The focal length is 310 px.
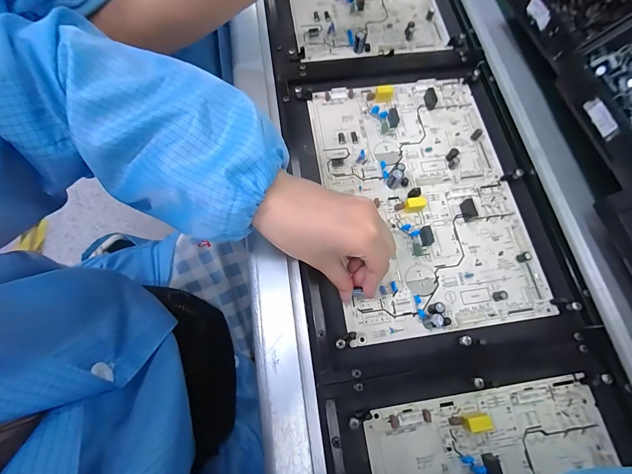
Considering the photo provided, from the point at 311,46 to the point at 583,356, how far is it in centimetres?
44.5

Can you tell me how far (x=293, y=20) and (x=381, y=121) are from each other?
0.644 feet

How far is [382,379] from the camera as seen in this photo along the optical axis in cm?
26.0

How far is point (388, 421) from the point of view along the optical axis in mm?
255

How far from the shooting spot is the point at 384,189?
1.078 ft

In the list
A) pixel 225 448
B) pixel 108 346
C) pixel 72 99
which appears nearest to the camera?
pixel 72 99

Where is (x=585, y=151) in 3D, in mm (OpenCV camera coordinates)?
(286, -90, 325)

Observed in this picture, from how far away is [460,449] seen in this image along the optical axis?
249mm

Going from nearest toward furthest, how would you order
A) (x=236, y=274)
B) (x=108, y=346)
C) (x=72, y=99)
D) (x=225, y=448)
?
(x=72, y=99) < (x=108, y=346) < (x=225, y=448) < (x=236, y=274)

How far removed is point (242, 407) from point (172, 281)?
0.200 metres

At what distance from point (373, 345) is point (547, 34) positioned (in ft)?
1.251

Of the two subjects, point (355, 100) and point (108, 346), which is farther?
point (355, 100)

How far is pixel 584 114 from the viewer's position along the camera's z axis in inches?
12.11

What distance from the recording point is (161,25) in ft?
1.041

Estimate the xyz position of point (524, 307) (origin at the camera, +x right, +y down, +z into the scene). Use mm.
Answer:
(197, 67, 290)

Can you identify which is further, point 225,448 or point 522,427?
point 225,448

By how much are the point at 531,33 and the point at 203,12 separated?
36.7cm

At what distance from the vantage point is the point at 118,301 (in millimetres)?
276

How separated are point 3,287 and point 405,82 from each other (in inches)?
16.47

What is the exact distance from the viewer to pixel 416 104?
36.8 cm

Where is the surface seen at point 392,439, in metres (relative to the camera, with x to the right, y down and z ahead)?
(0.063, 0.165, 0.250)

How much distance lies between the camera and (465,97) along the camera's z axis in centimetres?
37.4
